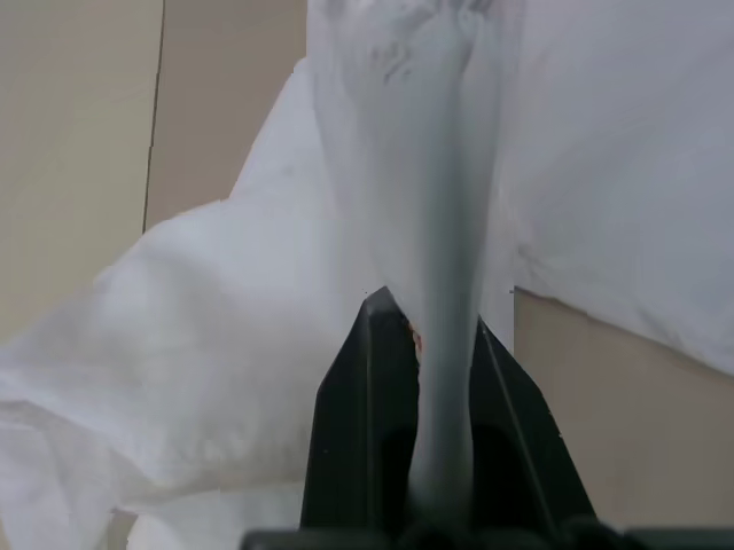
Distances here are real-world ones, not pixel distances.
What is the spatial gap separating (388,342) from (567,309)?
113mm

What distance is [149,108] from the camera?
0.827ft

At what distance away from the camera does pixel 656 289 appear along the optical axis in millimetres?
153

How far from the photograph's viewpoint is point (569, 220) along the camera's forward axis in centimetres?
16.5

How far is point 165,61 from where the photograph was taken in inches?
10.10

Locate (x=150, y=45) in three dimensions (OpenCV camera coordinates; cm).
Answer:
(-12.5, -13.6, 26.5)

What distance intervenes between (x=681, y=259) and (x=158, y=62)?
0.275 meters

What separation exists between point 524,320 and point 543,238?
3.0 centimetres

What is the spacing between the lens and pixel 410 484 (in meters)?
0.063

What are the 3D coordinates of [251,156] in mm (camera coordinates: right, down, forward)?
(-49, -52, 197)

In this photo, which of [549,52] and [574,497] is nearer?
[574,497]

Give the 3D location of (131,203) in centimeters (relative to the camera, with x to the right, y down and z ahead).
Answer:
(-12.2, -3.8, 23.7)

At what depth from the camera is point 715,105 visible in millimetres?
160

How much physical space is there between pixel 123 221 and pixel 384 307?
0.208m

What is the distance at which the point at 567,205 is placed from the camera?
166mm

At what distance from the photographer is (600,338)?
6.13 inches

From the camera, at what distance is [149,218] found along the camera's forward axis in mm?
228

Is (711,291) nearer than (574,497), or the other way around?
(574,497)

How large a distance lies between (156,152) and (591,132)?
20.8 centimetres

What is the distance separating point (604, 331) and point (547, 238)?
38 millimetres
